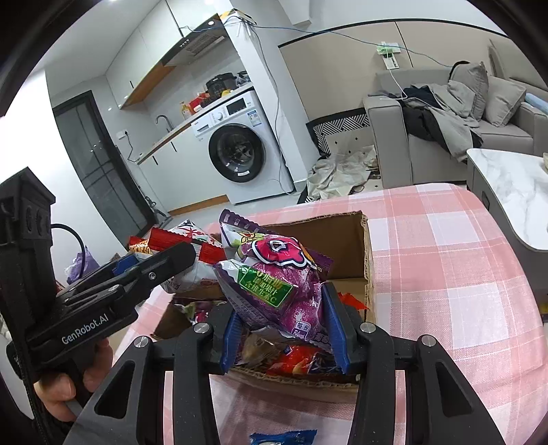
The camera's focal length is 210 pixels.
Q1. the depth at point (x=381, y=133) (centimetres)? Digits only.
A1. 109.2

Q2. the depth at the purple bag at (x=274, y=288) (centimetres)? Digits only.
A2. 9.1

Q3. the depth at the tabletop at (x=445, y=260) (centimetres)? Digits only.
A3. 26.3

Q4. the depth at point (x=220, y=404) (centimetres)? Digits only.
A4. 22.0

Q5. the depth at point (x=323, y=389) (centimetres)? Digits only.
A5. 11.7

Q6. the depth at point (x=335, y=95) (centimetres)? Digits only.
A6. 205.3

